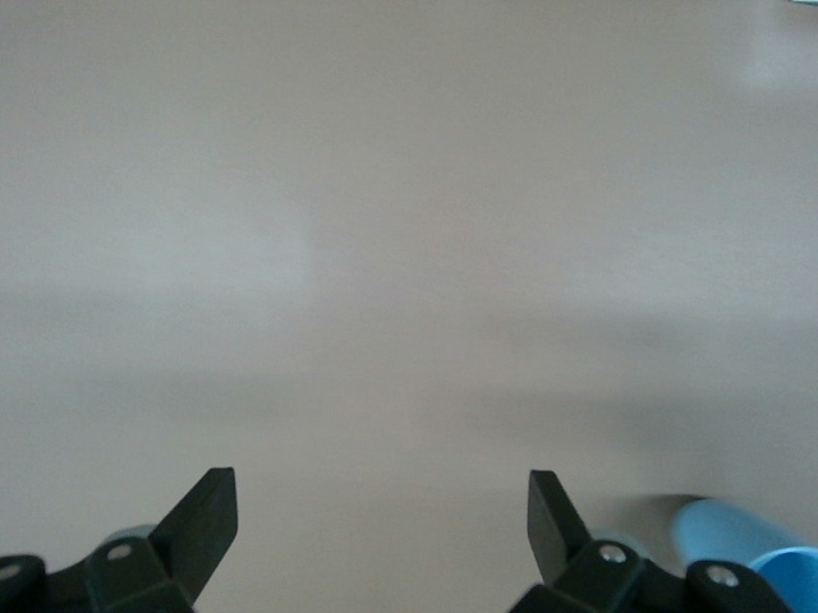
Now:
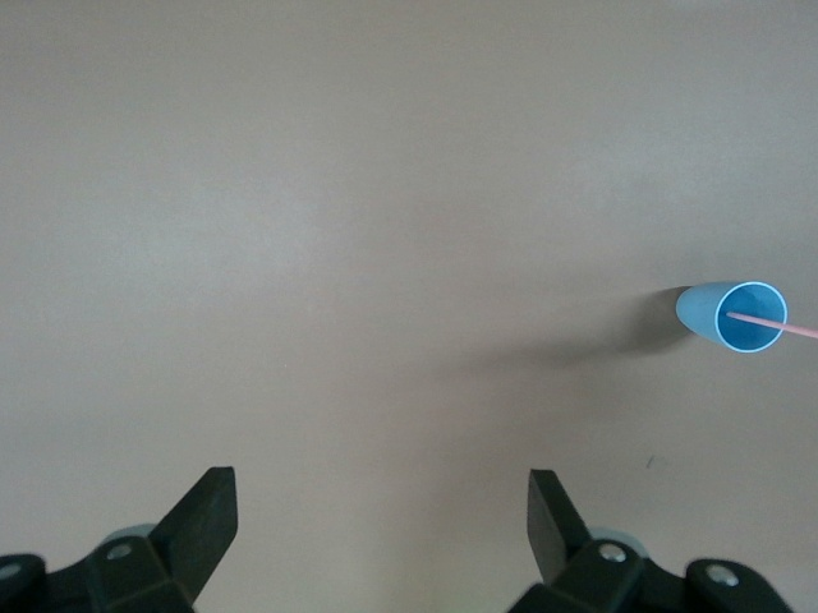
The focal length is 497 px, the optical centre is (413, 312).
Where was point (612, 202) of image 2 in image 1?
[601, 351]
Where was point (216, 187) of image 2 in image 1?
[36, 221]
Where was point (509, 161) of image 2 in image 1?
[457, 263]
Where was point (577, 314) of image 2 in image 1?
[520, 506]
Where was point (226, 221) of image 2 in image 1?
[40, 271]
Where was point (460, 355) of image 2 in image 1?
[336, 530]
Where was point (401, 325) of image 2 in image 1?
[259, 468]
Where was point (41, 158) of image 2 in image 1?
out of view
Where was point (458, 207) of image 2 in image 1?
[370, 315]
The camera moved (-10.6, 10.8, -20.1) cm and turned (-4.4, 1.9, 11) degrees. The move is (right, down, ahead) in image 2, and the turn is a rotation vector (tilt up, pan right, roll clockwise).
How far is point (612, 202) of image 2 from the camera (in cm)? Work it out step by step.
Same point in image 1: (601, 351)
Lens distortion: small
Corrected for the turn = (601, 351) rotated by (4.4, -1.9, -11) degrees = (583, 278)
Shift in y = 278 - 202 = 76 px
Pixels from centre = 278 - 312 = -34 px
Depth = (focal length * move down - pixels from centre * move ahead) / shift = (497 * 10.8 - (-34) * (-20.1)) / 76 = (5367.6 - 683.4) / 76 = 4684.2 / 76 = 61.6 cm
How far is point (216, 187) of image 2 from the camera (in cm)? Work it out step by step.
Same point in image 1: (36, 221)
Lens distortion: small
Corrected for the turn = (36, 221) rotated by (4.4, -1.9, -11) degrees = (-10, 257)
Shift in x = -10 - 216 = -226 px
Pixels from centre = -10 - 413 = -423 px
Depth = (focal length * move right - pixels from centre * move ahead) / shift = (497 * (-10.6) - (-423) * (-20.1)) / (-226) = (-5268.2 - 8502.3) / (-226) = -13770.5 / (-226) = 60.9 cm
